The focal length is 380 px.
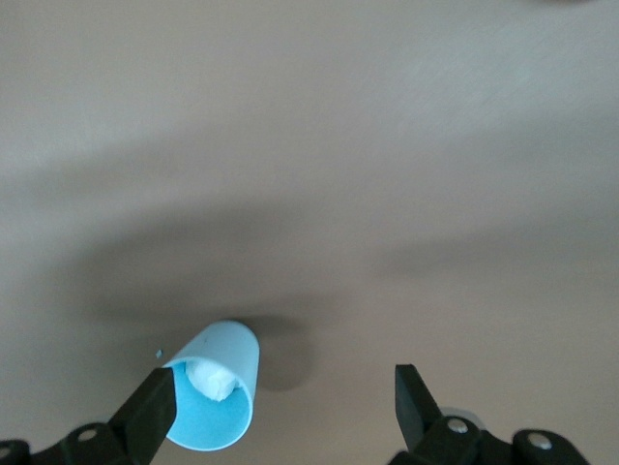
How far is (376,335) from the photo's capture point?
34.0 cm

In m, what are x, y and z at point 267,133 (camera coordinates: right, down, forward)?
(-0.036, -0.082, 0.305)

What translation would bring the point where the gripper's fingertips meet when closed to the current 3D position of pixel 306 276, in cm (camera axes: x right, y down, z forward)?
(0.6, -2.2, 16.7)

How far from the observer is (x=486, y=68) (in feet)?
0.930

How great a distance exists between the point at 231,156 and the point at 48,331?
0.250 m

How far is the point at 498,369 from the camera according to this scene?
1.116 ft

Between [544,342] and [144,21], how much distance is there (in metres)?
0.430

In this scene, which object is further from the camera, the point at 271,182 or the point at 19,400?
the point at 19,400

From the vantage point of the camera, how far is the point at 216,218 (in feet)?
1.061

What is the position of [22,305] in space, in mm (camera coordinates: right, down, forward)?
(-276, 68, 354)

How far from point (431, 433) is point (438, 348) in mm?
255

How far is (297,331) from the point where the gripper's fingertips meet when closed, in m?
0.183

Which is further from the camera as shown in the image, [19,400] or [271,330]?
[19,400]

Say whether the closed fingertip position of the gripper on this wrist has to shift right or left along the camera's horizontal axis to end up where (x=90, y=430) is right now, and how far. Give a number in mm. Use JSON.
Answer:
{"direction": "left", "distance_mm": 51}

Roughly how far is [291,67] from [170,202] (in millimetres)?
151

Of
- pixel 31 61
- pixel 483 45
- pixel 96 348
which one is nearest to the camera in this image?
pixel 483 45

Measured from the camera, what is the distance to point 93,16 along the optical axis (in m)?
0.291

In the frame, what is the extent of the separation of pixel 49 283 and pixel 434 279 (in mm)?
352

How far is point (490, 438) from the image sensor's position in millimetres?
105

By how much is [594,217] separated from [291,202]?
249mm

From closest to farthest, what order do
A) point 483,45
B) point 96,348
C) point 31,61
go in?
1. point 483,45
2. point 31,61
3. point 96,348

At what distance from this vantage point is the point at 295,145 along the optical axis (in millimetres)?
306

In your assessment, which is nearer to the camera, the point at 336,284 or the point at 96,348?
the point at 336,284

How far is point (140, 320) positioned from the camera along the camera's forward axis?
13.78 inches

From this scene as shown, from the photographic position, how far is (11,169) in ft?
1.061

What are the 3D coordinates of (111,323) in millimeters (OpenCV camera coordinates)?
(-190, 84, 352)

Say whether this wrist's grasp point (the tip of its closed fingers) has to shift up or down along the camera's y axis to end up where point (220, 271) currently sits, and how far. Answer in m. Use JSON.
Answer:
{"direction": "up", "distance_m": 0.026}
